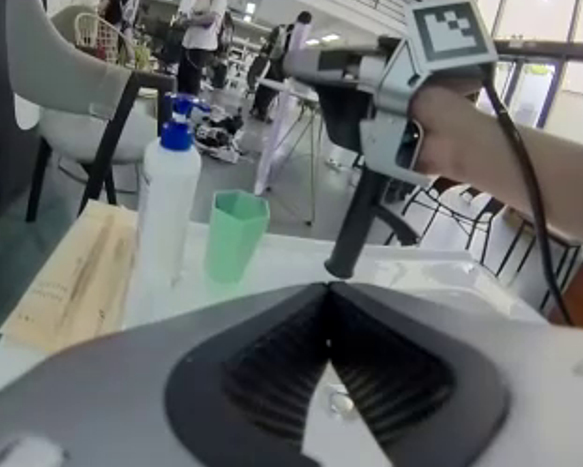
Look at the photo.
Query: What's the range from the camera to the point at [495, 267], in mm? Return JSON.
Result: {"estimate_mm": 1726}
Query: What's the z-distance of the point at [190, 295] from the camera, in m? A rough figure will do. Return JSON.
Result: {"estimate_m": 0.31}
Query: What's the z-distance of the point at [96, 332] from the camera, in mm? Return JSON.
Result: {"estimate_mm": 223}
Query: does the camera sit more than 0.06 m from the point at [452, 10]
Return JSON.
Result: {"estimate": true}
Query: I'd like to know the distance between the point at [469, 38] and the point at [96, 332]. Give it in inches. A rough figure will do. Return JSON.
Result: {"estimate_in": 15}
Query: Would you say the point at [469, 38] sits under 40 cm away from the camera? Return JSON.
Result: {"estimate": true}
